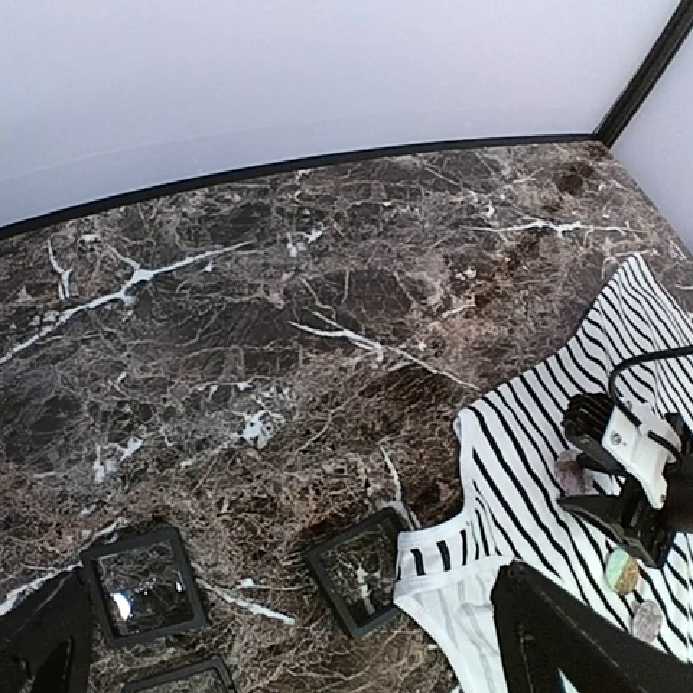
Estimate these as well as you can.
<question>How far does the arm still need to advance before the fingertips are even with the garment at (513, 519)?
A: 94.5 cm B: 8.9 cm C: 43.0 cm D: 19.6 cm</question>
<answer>D</answer>
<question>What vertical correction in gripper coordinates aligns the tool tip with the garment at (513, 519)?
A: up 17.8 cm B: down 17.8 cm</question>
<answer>B</answer>
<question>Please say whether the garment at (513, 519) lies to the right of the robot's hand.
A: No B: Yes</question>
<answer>B</answer>
